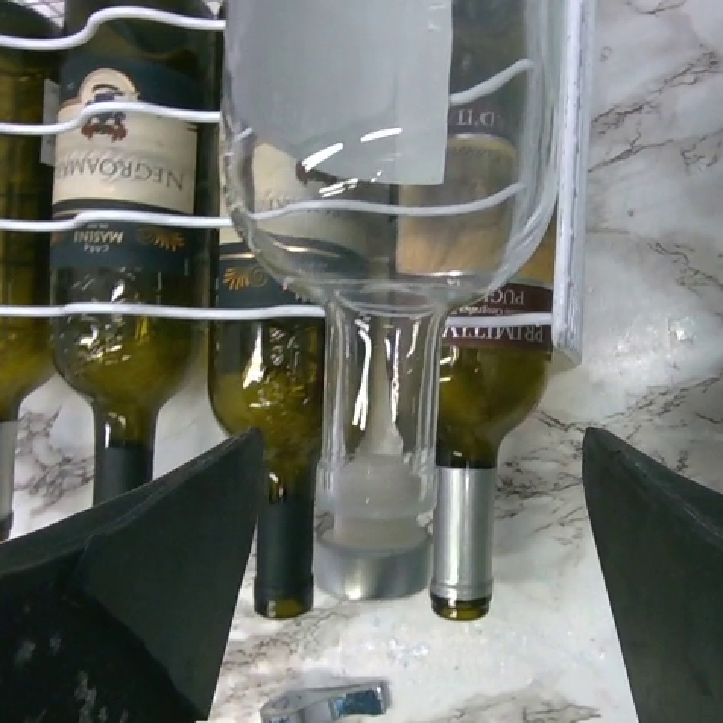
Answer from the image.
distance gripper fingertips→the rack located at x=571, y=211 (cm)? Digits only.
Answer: 7.7
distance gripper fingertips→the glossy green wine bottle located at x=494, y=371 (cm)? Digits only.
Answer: 9.9
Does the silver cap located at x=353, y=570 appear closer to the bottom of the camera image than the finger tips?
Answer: yes
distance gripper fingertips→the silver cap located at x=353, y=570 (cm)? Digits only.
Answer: 3.6
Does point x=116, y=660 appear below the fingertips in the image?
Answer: yes
